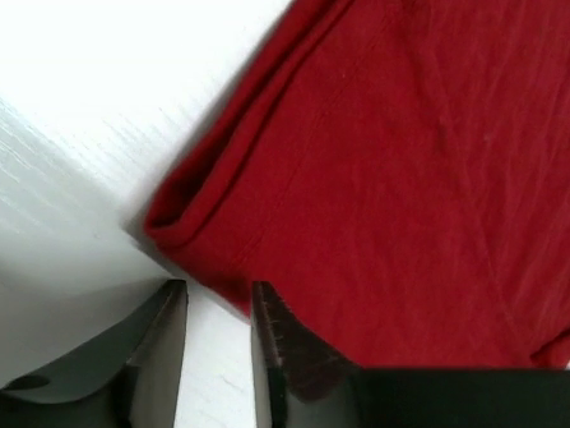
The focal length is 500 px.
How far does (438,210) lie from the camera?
9.93 inches

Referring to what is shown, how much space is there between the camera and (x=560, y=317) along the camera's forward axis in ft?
1.65

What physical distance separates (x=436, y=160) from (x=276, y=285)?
10.4cm

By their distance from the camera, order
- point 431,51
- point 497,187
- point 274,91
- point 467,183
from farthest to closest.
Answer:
point 497,187 > point 467,183 > point 431,51 > point 274,91

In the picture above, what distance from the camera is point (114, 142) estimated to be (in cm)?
11.9

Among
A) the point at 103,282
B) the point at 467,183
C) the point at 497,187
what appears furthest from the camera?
the point at 497,187

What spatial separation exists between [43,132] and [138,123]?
2.4 centimetres

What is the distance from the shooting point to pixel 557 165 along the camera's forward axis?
35.5cm

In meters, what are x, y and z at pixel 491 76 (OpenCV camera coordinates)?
(0.096, -0.064, 0.246)

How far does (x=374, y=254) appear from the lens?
22.3cm

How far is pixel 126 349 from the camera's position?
88 millimetres

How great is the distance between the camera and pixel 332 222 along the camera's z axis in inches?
7.55

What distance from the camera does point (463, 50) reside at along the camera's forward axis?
0.724 ft

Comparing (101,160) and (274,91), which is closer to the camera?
(101,160)

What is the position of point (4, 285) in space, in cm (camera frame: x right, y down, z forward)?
(-6.5, 1.6, 10.9)

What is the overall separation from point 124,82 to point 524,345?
0.43 metres

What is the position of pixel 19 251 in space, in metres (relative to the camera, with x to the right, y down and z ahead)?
(-0.061, 0.008, 0.110)

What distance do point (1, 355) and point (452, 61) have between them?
19.8 centimetres

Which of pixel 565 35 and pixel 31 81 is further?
pixel 565 35

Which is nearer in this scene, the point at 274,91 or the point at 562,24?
the point at 274,91

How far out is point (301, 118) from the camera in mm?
162

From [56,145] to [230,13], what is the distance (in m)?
0.06

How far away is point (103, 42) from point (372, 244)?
14.4cm
